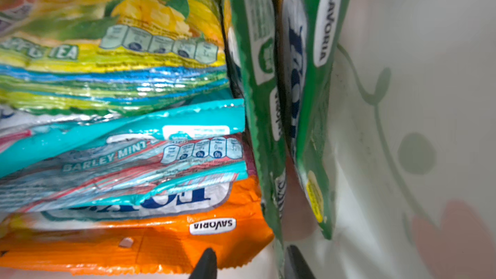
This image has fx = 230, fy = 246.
In a straight line, how far is the green-yellow packet at 85,26 from the fingertips in centimetres? Number only.

11.5

